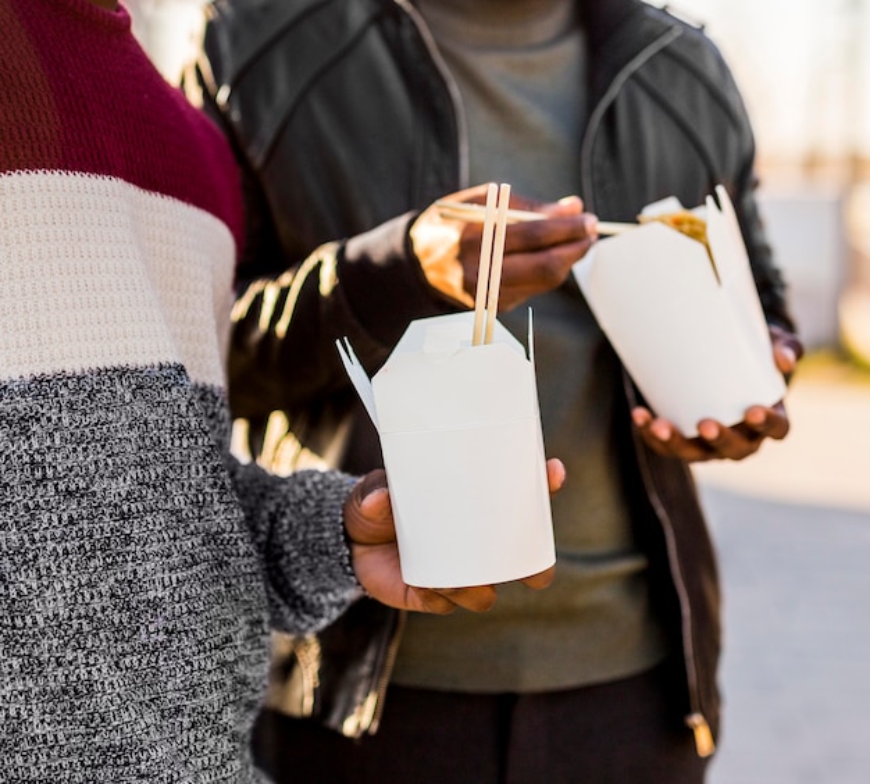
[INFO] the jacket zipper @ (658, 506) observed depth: 1.4 m
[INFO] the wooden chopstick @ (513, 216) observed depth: 1.2 m
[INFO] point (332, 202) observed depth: 1.4 m
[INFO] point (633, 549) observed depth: 1.4 m
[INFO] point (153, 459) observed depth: 1.0 m
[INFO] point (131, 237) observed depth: 1.0 m
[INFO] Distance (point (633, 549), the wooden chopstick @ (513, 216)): 0.4 m
